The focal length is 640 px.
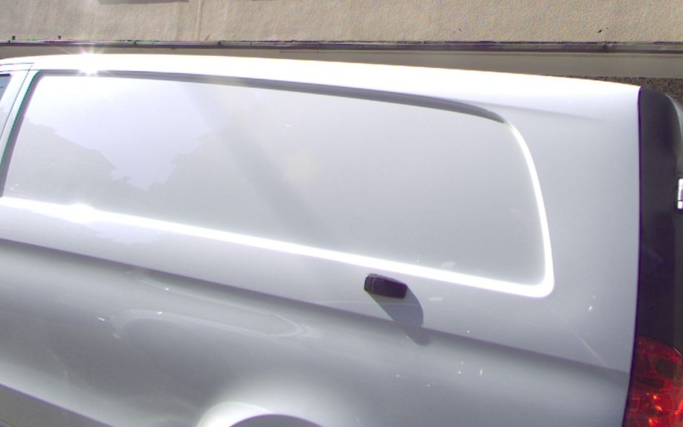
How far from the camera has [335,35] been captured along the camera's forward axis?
30.7ft

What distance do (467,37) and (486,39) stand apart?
277 mm

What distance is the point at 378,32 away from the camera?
8892 mm

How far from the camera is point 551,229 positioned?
151 cm

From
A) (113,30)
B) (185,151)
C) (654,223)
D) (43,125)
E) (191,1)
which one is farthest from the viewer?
(113,30)

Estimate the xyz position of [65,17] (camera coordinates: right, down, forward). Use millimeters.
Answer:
(-5567, -3806, 13064)

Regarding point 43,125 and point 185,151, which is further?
point 43,125

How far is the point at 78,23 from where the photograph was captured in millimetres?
12829

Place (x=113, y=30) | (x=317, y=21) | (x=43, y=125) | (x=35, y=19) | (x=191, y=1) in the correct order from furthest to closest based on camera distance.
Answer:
(x=35, y=19), (x=113, y=30), (x=191, y=1), (x=317, y=21), (x=43, y=125)

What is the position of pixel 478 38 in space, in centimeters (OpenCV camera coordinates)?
(177, -216, 804)

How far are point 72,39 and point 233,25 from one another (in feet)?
14.3

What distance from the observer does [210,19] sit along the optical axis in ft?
35.3

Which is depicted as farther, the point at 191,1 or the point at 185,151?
the point at 191,1

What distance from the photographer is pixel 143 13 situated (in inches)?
462

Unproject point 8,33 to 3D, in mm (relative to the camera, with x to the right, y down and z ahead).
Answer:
(-7252, -3797, 14224)

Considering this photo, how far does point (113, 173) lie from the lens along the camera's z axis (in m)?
2.47

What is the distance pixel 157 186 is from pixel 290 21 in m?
7.93

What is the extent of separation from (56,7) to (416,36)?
8496 mm

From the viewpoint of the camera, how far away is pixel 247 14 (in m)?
10.3

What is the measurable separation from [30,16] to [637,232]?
1485 centimetres

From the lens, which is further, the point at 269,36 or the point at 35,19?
the point at 35,19

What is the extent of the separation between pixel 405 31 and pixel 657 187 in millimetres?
7507

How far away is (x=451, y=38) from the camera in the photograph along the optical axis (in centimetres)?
827
